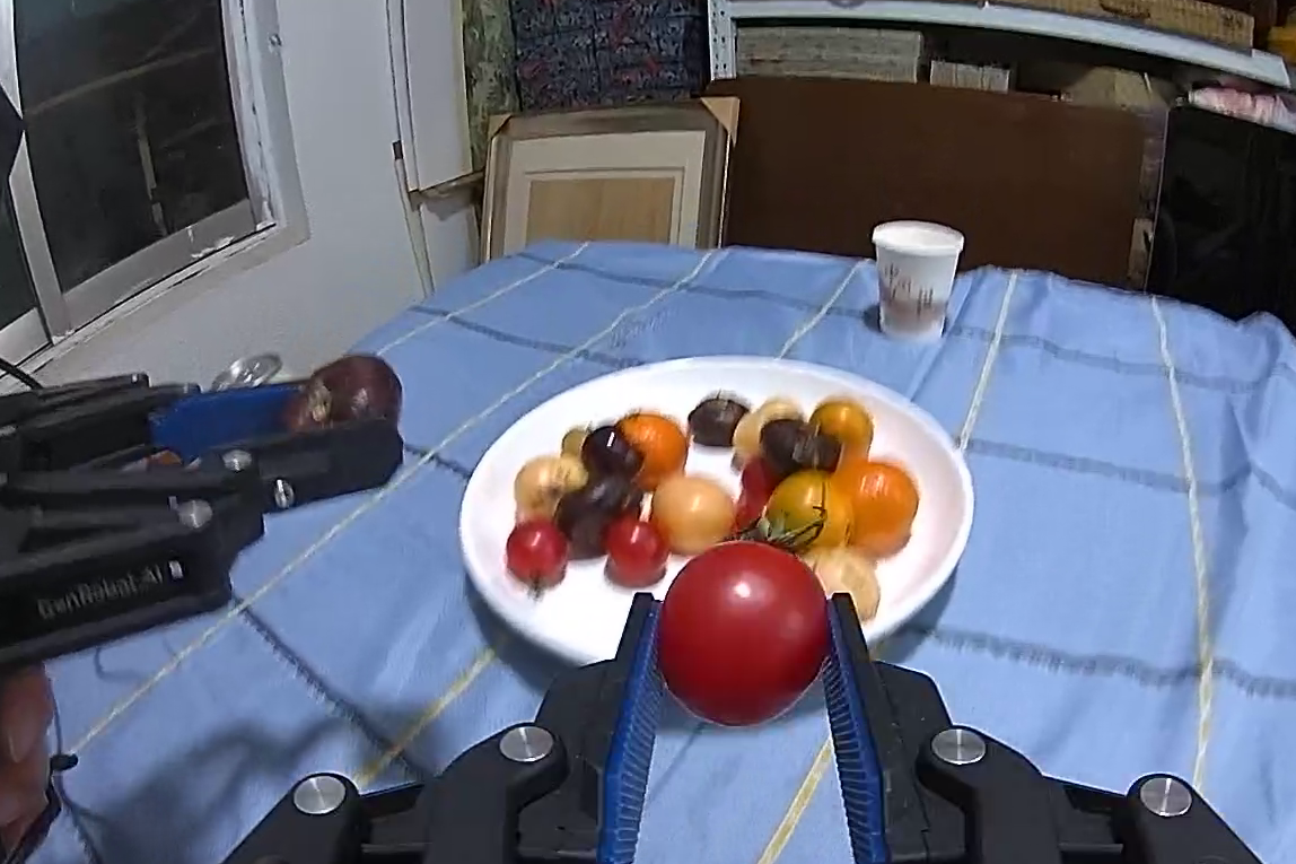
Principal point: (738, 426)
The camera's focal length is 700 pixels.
- Hey, could you tell me where the paper cup sits relative to the gripper camera? Give me x, y, z in millimeters, with the axes defined as x right, y down, z forward.
= 134, -139, 511
